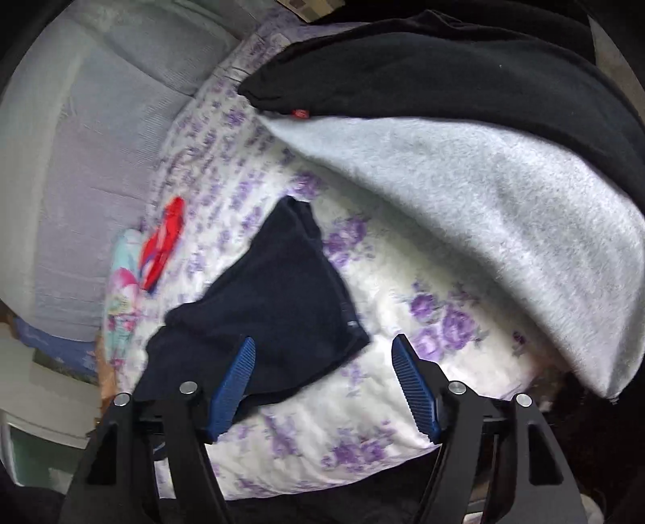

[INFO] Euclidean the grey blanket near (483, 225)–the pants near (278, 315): 15.9 centimeters
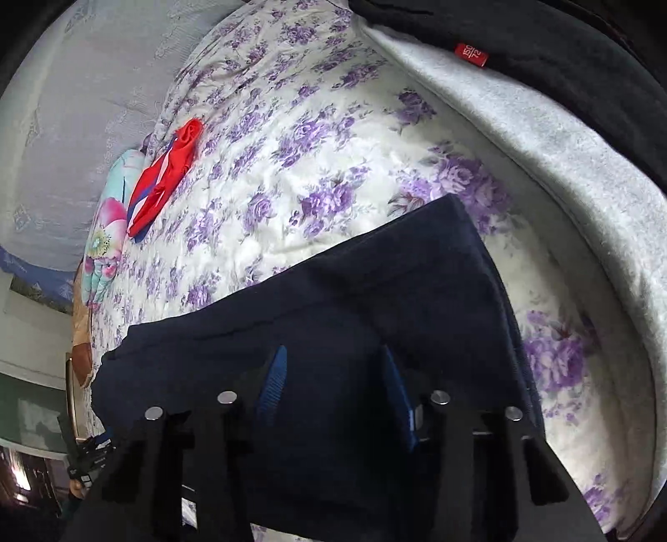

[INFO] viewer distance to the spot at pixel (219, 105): 41.2 centimeters
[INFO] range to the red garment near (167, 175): 36.3 centimeters
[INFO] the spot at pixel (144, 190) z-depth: 41.6 centimeters
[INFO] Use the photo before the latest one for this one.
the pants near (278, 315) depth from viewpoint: 19.7 centimeters
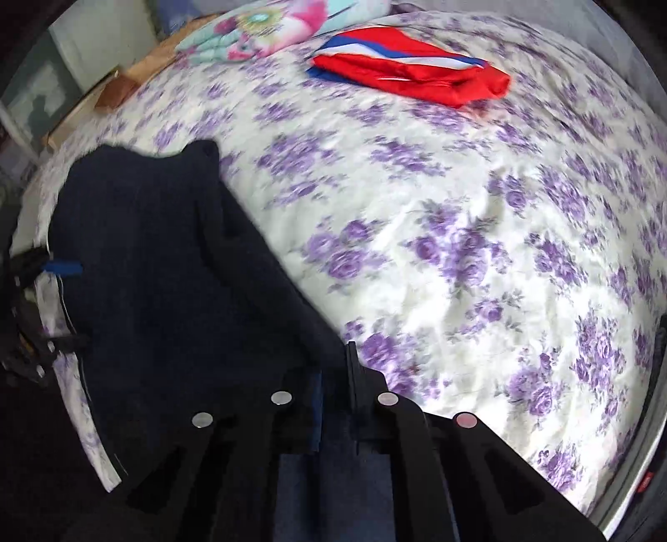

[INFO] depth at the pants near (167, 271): 14.6 centimeters
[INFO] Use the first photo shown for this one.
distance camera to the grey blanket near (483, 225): 9.9 centimeters
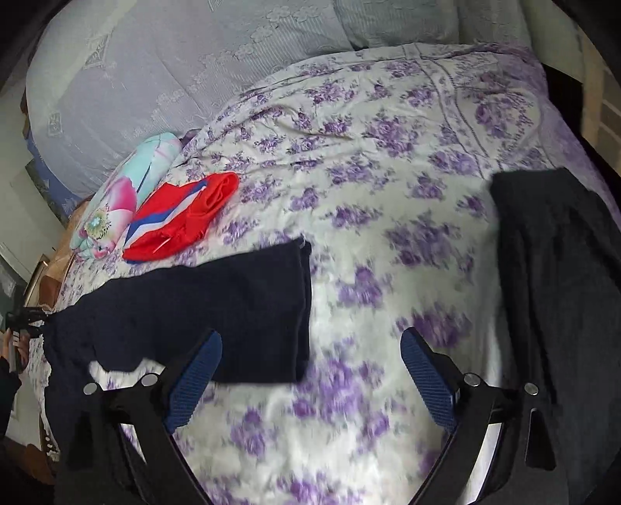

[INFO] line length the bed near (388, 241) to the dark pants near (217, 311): 19.4 centimeters
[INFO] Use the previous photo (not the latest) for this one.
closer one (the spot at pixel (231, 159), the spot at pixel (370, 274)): the spot at pixel (370, 274)
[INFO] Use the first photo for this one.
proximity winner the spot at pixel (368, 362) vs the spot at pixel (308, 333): the spot at pixel (368, 362)
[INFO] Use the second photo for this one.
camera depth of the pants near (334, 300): 13.1 centimeters
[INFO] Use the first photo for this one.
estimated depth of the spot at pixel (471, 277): 12.3 centimeters
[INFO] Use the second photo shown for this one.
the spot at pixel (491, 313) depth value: 9.3 centimeters
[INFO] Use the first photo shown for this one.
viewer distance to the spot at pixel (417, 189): 12.6 centimeters
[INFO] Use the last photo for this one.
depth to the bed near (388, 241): 23.5 centimeters
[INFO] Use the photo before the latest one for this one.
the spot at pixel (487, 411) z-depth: 12.1 centimeters
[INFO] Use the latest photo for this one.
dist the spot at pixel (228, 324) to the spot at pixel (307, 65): 50.8 centimeters
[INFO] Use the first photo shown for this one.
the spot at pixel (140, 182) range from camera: 70.6 centimeters
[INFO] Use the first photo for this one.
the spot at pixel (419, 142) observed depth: 13.6 centimeters
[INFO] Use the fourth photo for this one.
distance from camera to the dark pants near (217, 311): 24.0 centimeters
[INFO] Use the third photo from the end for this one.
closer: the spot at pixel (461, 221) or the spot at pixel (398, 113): the spot at pixel (461, 221)
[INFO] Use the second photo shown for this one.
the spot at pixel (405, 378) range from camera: 8.4 centimeters
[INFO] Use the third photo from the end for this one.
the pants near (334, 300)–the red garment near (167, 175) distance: 43.2 centimeters
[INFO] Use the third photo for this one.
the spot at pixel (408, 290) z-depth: 15.2 centimeters
